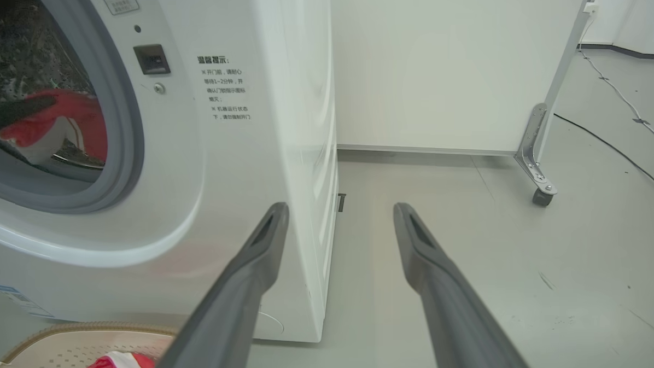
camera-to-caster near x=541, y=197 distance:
712 mm.
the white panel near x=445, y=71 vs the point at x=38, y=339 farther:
The white panel near x=445, y=71.
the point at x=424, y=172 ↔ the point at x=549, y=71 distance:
411 mm.
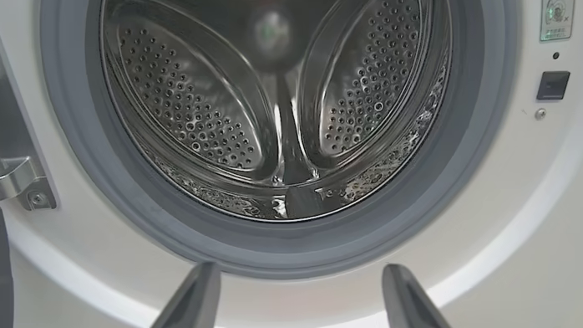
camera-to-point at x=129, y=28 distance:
606 mm.
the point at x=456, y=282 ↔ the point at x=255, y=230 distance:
191 mm.
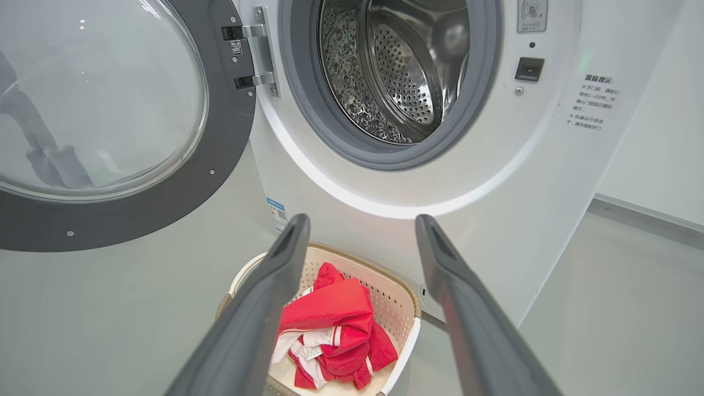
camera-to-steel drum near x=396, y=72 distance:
715 mm.
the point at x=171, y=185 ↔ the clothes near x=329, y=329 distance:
343 mm.
